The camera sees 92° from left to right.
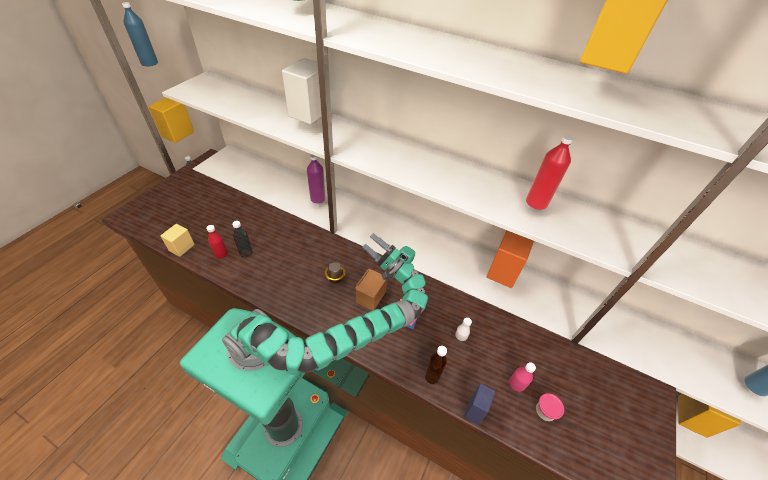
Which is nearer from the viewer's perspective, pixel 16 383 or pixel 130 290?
pixel 16 383

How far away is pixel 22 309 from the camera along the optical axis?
2.601m

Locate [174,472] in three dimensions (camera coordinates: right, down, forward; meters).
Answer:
(-1.125, 1.249, 2.015)

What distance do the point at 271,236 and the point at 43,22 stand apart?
242.8cm

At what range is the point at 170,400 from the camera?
225.7cm

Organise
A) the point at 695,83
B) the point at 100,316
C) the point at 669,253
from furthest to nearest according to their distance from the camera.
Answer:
the point at 100,316 > the point at 669,253 > the point at 695,83

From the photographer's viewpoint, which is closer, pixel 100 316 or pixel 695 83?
pixel 695 83

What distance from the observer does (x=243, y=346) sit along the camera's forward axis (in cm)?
121.3

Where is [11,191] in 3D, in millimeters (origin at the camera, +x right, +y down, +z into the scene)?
(-2840, -370, 2860)

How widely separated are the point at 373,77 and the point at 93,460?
248.0 cm

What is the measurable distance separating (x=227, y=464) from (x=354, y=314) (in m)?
1.186

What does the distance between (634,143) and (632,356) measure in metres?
0.938

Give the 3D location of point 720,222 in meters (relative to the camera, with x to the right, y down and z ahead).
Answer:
(1.243, -0.065, 1.385)

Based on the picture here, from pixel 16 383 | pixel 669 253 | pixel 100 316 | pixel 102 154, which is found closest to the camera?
pixel 669 253

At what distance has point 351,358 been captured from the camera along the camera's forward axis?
5.217ft

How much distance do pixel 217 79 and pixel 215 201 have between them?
684mm

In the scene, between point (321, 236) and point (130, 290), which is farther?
point (130, 290)

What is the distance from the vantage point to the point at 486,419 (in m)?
1.454

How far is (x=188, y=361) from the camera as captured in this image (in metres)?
1.295

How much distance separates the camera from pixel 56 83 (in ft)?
9.340

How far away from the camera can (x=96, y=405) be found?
2216 millimetres

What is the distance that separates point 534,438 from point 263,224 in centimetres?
163.1

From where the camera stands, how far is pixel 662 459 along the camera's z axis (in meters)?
1.394
